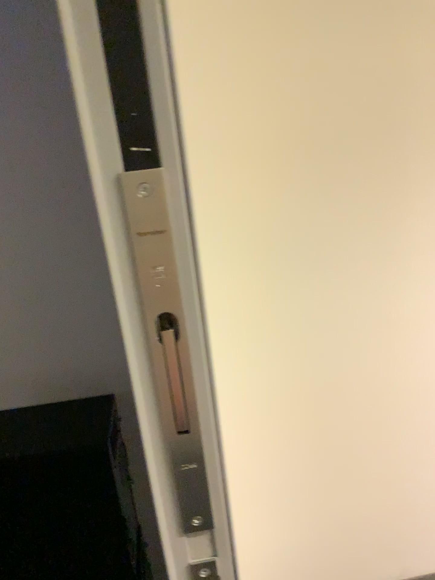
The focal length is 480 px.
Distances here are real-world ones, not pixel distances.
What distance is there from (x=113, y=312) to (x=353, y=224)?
65 cm

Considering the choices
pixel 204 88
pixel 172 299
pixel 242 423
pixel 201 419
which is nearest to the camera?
pixel 172 299

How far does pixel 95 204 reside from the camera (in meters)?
0.75

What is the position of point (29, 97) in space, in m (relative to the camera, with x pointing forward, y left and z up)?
(1.04, 0.40, 0.40)

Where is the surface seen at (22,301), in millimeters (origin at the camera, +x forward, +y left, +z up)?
(1188, 477, -44)

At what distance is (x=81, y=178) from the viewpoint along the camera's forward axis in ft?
3.65

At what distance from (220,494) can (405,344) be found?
43.0 inches

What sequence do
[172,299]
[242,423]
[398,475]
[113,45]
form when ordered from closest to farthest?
[113,45] → [172,299] → [242,423] → [398,475]

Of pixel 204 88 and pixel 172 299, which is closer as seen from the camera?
pixel 172 299

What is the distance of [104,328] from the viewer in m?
1.23

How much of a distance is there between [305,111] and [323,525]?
1.28 meters

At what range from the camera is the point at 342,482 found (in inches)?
59.8

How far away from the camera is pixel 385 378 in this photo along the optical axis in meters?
1.41

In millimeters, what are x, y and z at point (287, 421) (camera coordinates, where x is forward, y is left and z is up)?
(1413, -209, -403)

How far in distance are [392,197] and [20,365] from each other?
104 cm

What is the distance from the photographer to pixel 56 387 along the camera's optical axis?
1.27 m

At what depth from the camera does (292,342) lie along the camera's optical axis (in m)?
1.33

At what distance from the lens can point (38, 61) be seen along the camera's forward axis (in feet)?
3.35

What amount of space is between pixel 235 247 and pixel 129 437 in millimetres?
576

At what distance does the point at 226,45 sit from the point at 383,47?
36 cm

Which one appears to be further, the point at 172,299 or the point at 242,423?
the point at 242,423

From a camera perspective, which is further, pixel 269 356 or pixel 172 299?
pixel 269 356

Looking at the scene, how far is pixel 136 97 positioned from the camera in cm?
33
